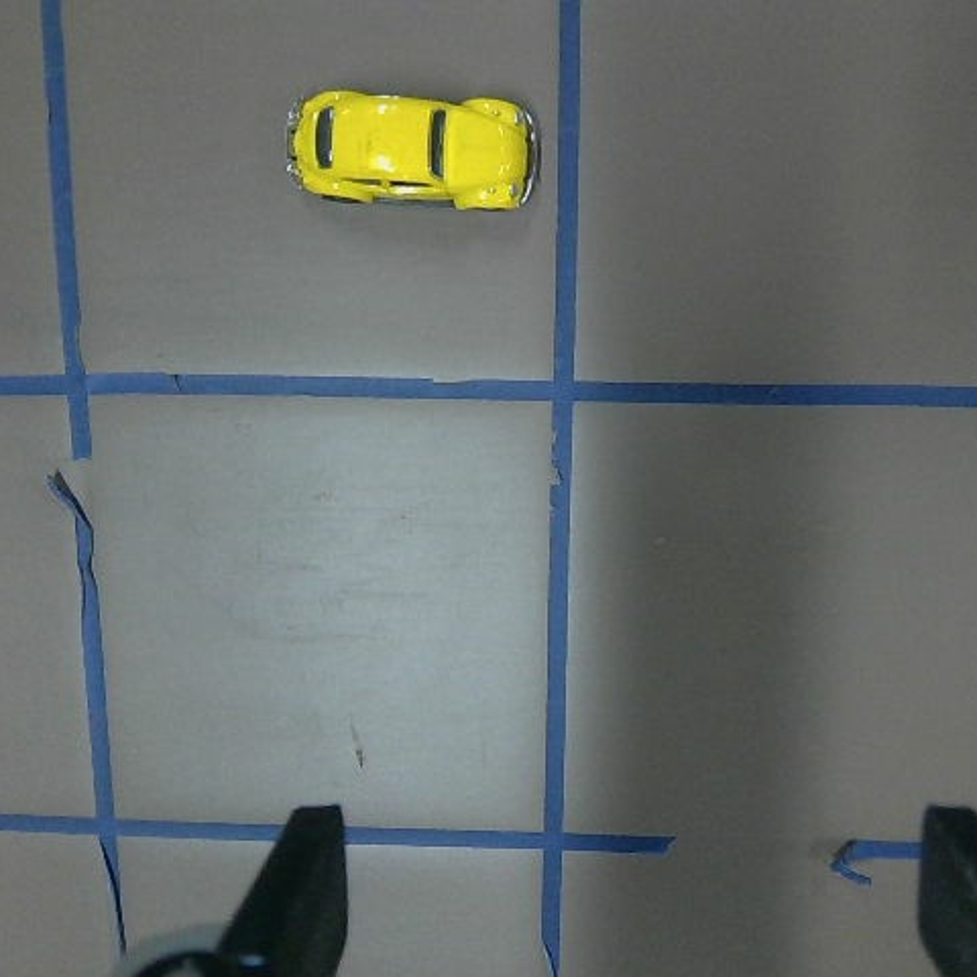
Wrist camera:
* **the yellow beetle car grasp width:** 4 cm
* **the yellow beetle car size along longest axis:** 11 cm
